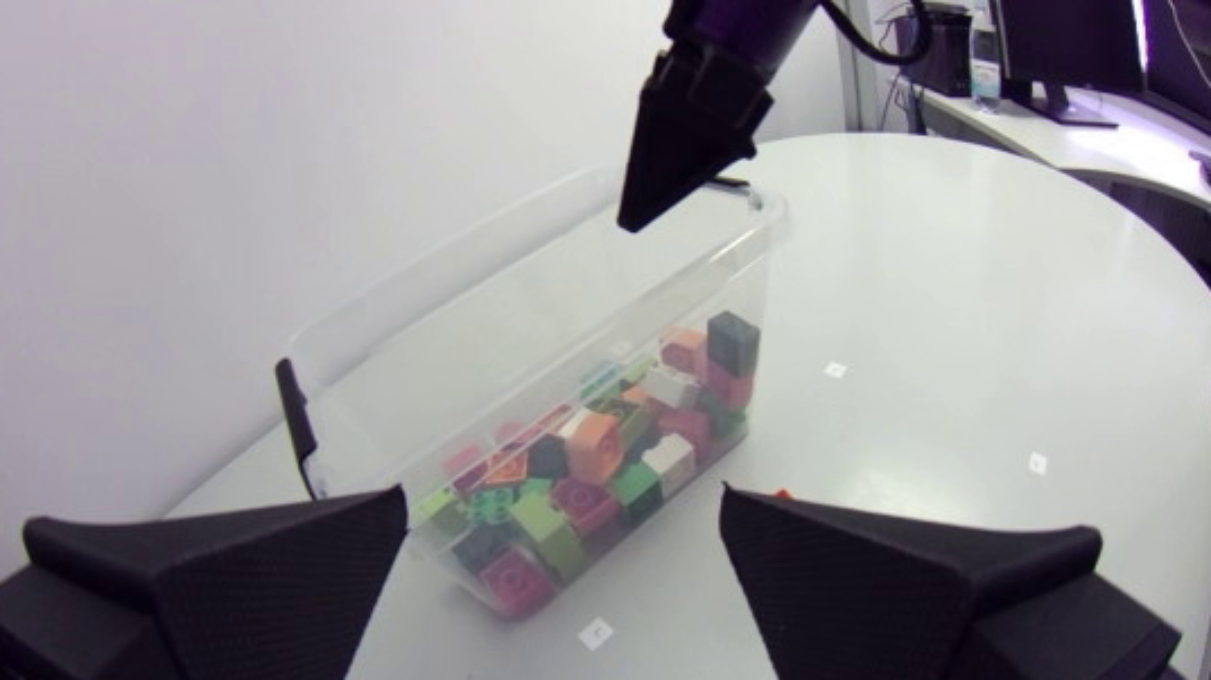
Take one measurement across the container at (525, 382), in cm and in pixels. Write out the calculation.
Physical size ≈ 23.2 cm
Edge pixels: (473, 229), (650, 516)
Size in the image = √((650 - 473)² + (516 - 229)²) = 337 px
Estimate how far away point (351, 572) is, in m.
0.084
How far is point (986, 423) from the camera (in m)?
0.292
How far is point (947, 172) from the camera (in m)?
0.598
